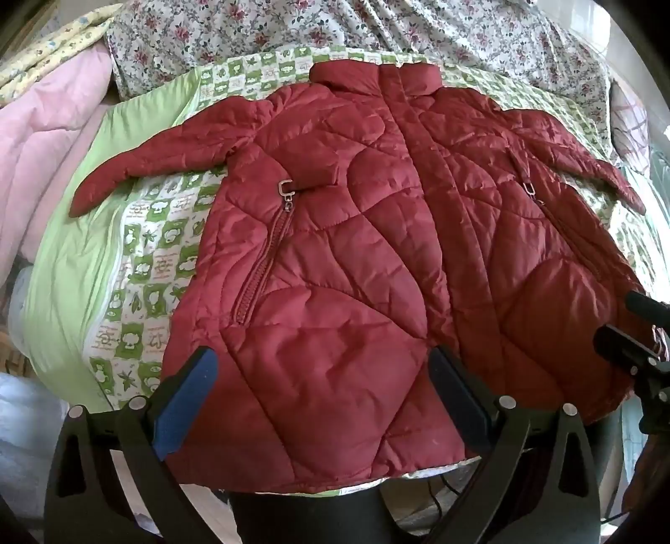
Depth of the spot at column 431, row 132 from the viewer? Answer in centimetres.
30.2cm
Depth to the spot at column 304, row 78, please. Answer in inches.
17.5in
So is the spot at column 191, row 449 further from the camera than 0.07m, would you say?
Yes
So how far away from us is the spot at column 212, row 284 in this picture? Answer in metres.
0.192m
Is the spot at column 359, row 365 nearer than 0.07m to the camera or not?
No
